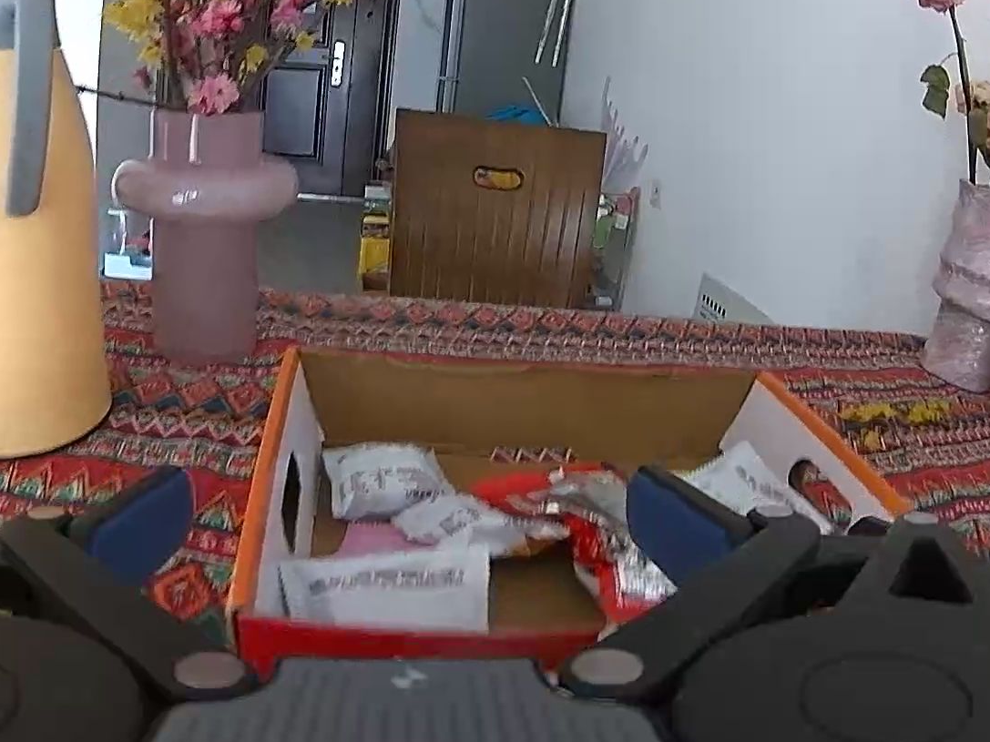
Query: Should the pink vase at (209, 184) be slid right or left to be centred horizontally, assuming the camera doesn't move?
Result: right
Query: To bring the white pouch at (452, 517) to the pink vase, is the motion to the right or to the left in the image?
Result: left
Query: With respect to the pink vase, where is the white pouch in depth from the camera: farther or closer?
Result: closer
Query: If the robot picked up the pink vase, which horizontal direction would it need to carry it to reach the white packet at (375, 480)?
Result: right
